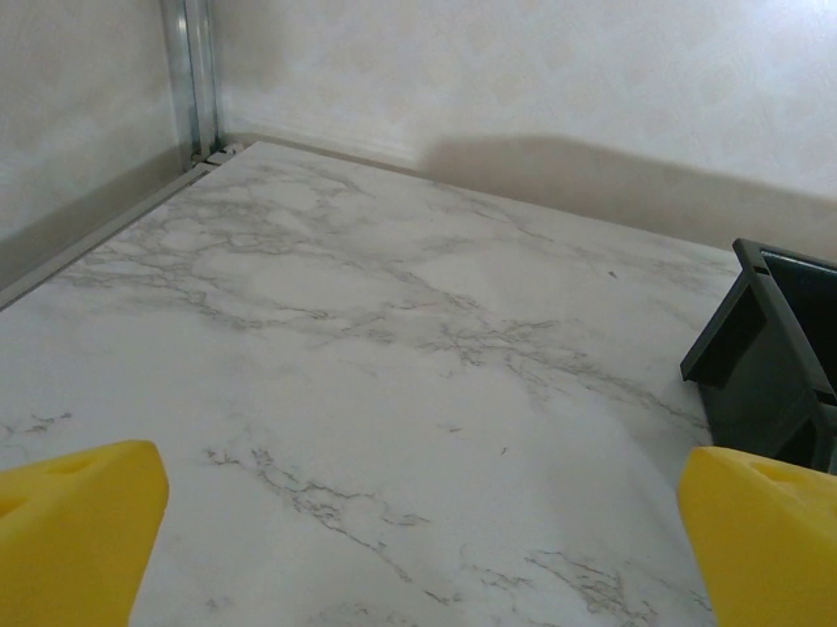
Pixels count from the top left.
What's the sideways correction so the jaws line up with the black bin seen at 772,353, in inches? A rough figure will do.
6 inches right, approximately.
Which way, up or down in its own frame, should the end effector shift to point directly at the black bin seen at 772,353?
It's down in the gripper's frame.
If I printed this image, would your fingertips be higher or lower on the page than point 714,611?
In the image, the fingertips appear higher than point 714,611.
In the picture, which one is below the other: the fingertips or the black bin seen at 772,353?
The fingertips appear below the black bin seen at 772,353 in the picture.
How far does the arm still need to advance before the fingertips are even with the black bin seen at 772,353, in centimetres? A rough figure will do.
12 centimetres from the fingertips.
